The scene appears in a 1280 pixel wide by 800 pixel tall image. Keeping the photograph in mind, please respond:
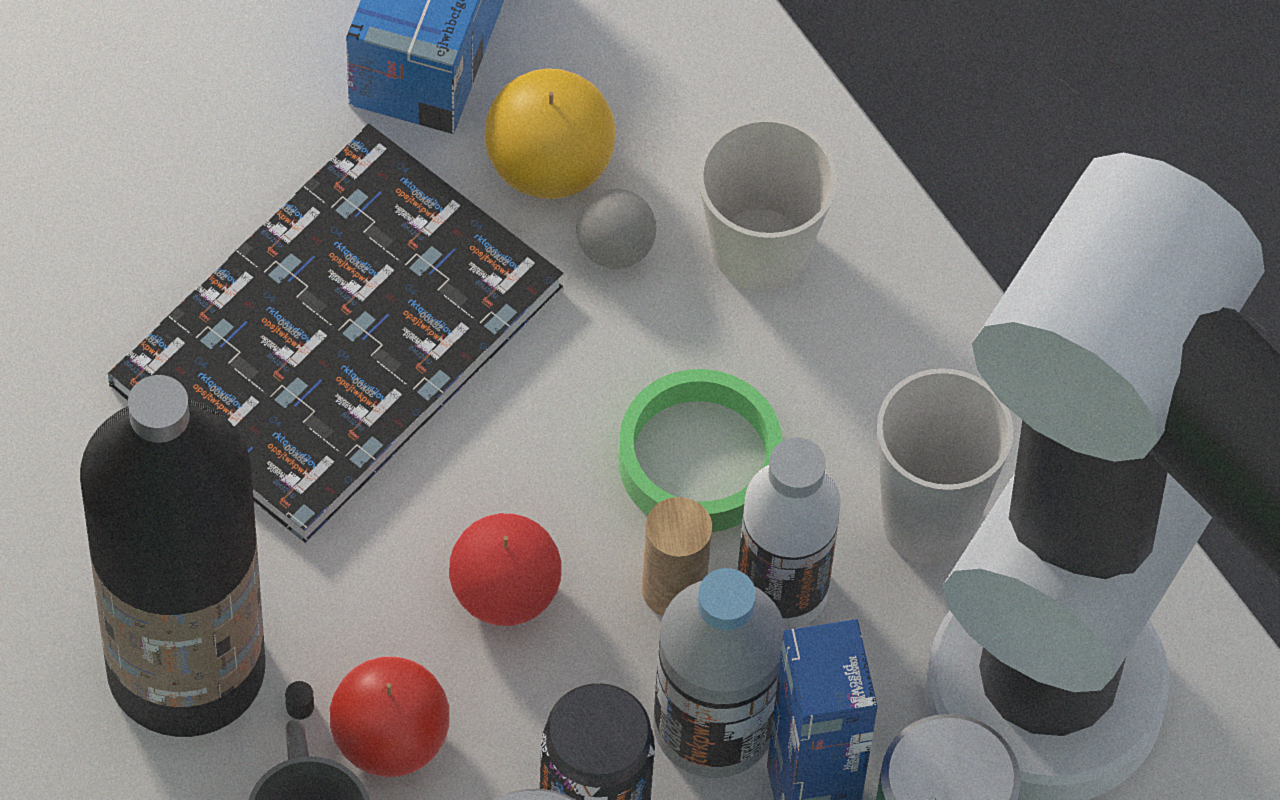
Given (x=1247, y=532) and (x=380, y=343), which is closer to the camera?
(x=1247, y=532)

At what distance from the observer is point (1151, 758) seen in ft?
9.657

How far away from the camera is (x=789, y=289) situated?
3.075 meters

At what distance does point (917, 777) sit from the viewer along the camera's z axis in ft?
9.231

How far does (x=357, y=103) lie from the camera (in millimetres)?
3118

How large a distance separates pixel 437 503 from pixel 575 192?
0.673ft

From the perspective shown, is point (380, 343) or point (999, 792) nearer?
point (999, 792)

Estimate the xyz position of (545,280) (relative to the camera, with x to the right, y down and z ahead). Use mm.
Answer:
(-54, -68, 3054)

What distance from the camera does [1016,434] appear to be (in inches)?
119.50

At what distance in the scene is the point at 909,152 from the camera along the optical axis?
388.8cm

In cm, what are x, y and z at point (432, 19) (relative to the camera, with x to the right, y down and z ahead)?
(-11.9, -21.8, 306.2)

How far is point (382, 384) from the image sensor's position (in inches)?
118.86

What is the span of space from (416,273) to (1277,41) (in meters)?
1.088

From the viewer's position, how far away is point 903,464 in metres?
2.988

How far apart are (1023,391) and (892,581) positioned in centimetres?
43.5

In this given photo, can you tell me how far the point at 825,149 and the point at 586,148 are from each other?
0.138 meters

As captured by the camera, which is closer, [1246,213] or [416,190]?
[416,190]
